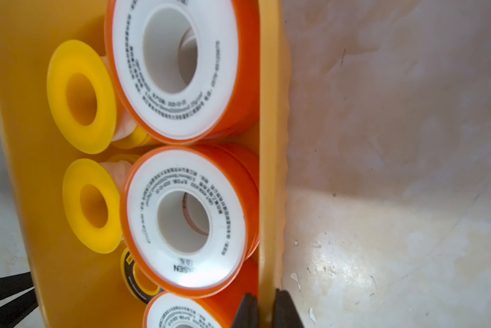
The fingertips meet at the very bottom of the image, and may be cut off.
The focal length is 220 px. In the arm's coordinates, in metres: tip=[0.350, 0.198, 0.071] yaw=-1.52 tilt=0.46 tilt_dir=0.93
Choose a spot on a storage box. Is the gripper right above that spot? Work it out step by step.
Storage box: pixel (16, 123)
Spot straight below the gripper: (299, 246)
Error right in the picture ≈ -0.160 m
Error up in the picture ≈ 0.073 m
Picture right, in the arm's axes = (cos(yaw), sin(yaw)) = (cos(-1.52), sin(-1.52)) = (0.051, -0.999)
Picture up, in the arm's axes = (-sin(yaw), cos(yaw)) = (0.999, 0.051)
Move = error right · picture right + error up · picture up = -0.160 · (0.051, -0.999) + 0.073 · (0.999, 0.051) = (0.065, 0.164) m
Goal = tip + move = (0.350, 0.198) + (0.065, 0.164) = (0.415, 0.362) m
Distance to move = √(0.065² + 0.164²) = 0.176 m
Lined up (within 0.02 m)? 0.176 ≥ 0.02, so no
